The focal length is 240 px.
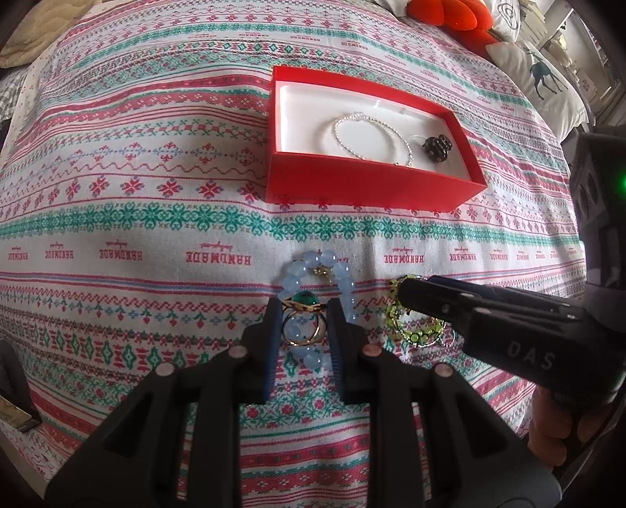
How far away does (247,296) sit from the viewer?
0.141 metres

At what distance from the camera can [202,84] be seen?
17.9cm

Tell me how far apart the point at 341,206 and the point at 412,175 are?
60 millimetres

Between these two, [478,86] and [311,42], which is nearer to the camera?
[311,42]

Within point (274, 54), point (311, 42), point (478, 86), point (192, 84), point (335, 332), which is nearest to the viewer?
point (335, 332)

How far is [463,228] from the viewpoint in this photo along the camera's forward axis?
0.664 ft

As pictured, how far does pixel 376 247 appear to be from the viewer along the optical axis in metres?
0.175

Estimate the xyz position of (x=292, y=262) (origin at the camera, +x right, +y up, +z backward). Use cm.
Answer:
(-0.7, -1.1, -16.1)

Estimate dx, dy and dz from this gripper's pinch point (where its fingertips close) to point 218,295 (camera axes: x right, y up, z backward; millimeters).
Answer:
(-50, 5, -6)

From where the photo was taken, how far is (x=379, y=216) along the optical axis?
182 millimetres

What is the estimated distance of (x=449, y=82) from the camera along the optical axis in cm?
29.2

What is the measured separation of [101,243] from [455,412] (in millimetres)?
201

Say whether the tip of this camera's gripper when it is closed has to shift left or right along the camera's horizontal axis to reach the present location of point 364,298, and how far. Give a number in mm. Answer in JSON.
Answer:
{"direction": "right", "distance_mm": 43}

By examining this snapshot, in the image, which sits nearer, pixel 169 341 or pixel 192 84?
pixel 169 341

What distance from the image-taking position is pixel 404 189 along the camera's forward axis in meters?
0.162

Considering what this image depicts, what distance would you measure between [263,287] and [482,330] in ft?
0.397

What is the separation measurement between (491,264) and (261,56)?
33.6 centimetres

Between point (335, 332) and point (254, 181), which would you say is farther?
point (254, 181)

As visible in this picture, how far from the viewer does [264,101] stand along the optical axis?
7.61 inches

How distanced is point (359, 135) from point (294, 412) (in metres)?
0.199

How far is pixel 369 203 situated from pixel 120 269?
0.619 feet

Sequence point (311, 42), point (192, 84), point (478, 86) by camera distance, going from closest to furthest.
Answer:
point (192, 84) → point (311, 42) → point (478, 86)

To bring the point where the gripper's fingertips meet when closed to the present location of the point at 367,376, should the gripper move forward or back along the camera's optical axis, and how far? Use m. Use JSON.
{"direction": "back", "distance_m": 0.060}

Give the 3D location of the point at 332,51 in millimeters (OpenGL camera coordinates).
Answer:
(38, 250, -233)

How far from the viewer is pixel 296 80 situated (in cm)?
15.8

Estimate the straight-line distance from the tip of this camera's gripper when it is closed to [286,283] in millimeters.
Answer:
28

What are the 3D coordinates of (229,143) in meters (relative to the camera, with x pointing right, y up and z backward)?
(-0.056, 0.078, -0.167)
